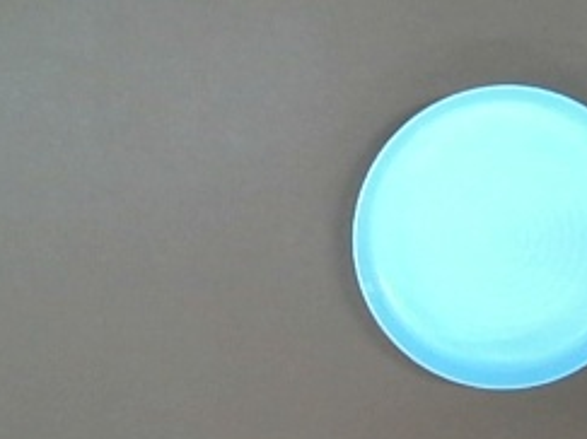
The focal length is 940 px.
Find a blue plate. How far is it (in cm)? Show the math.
Location: (503, 232)
Edges: (506, 85), (506, 387)
Apparent size = 387 − 85 = 302 px
Physical size ≈ 18.5 cm
Depth = focal length × physical size / apparent size = 940 × 18.5 / 302 = 57.6 cm
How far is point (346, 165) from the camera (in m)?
0.582
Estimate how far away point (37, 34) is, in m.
0.569
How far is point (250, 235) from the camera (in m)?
0.590
